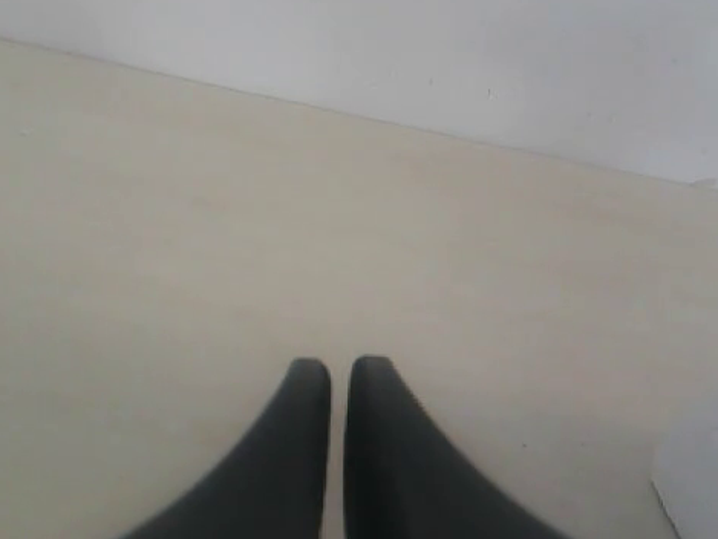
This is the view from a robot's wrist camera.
Prompt: Check whether point (619, 112) lies at a greater depth than point (530, 487). (yes/no)
Response: Yes.

Prompt: depth check: point (51, 238) beyond point (504, 262)? (yes/no)
Response: No.

Prompt: Is point (354, 161) or point (46, 193) the nearer one?
Response: Point (46, 193).

Prompt: Checking: how far is point (530, 487) from point (504, 262)?
Response: 201 mm.

Prompt: Please report the distance between the lens and point (714, 294).
Response: 558 mm.

Prompt: How far apart are point (354, 161) and point (51, 238) in real space, point to point?
Response: 253 mm.

